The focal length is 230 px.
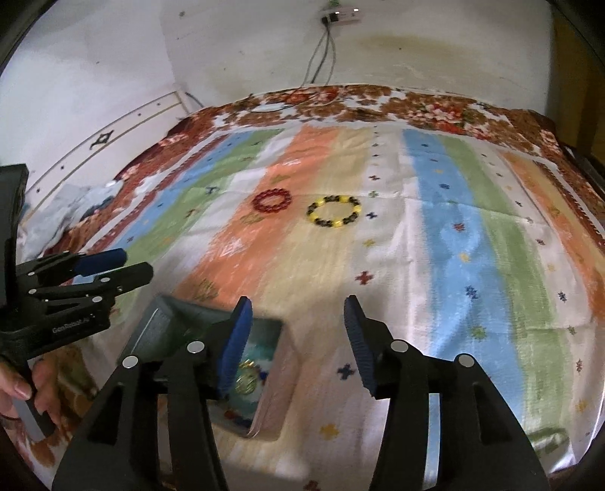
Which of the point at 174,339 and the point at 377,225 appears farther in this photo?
the point at 377,225

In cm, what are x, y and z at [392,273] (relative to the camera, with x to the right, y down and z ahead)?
(10.6, 3.1, 25.8)

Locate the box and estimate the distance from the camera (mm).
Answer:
[159, 328], 191 mm

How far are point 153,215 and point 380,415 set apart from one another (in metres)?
0.54

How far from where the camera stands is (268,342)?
197 mm

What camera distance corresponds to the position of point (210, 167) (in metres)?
0.57

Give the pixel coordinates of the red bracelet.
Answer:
(271, 199)

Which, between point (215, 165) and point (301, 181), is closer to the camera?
point (301, 181)

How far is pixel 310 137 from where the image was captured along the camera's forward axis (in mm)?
608

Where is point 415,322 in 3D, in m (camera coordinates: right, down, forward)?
(0.114, 0.076, 0.206)

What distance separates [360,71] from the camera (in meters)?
0.80

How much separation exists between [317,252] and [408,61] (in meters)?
1.00

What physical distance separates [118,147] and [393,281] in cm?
116.6

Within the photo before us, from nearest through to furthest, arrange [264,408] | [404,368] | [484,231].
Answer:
[404,368] < [264,408] < [484,231]

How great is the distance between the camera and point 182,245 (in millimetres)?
345

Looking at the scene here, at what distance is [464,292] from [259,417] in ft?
0.82

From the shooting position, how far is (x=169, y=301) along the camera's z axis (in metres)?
0.20

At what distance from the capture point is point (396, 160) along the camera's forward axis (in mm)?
451

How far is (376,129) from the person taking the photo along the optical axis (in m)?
0.61
